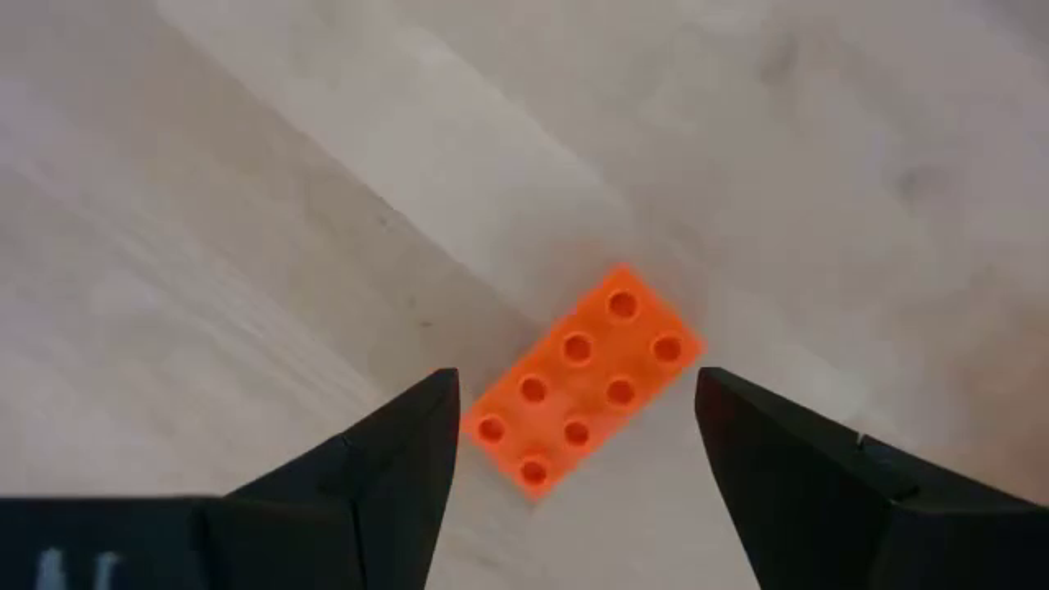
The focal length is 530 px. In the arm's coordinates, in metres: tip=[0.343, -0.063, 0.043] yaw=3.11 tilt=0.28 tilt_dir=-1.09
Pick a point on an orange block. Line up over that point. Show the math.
Orange block: at (620, 346)
Going straight down, the gripper lands at: (583, 358)
Offset right in the image ~ 0.009 m
Offset up in the image ~ 0.003 m
Image right, in the arm's axes = (cos(yaw), sin(yaw)) = (cos(3.11), sin(3.11)) = (-1.000, 0.032)
Image up, in the arm's axes = (-sin(yaw), cos(yaw)) = (-0.032, -1.000)
Move = offset right * image right + offset up * image up = 0.009 * (-1.000, 0.032) + 0.003 * (-0.032, -1.000) = (-0.009, -0.003) m
Target = tip + move = (0.343, -0.063) + (-0.009, -0.003) = (0.334, -0.066) m
Distance to move = sqrt((-0.009)**2 + (-0.003)**2) = 0.009 m
Lined up already (within 0.02 m)? 0.009 < 0.02, so yes
